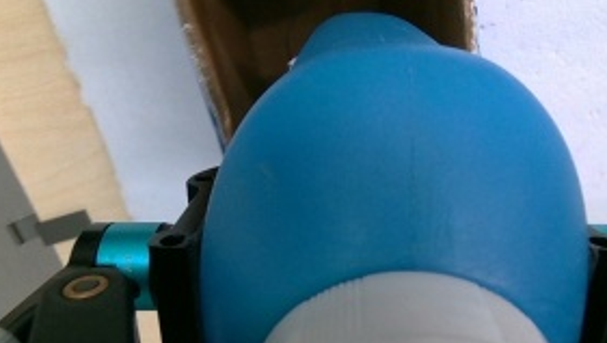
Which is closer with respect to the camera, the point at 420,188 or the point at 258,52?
the point at 420,188

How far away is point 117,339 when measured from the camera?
0.203 feet

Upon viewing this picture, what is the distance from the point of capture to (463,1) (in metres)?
0.161

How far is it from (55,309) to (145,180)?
29.6cm

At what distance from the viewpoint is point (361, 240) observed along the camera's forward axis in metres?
0.066

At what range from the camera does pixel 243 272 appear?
71 millimetres

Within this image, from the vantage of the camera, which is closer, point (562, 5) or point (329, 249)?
point (329, 249)

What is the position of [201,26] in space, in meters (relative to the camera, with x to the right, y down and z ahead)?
(-0.034, -0.049, 0.162)

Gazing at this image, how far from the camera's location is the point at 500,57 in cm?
32.1

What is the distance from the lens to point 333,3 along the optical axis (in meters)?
0.308

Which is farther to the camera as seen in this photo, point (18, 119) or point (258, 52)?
point (18, 119)

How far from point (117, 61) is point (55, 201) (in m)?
0.124

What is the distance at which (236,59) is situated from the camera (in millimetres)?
229

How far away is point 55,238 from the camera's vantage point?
0.377 metres

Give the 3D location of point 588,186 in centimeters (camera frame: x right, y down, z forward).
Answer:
(22.2, 1.2, 35.3)
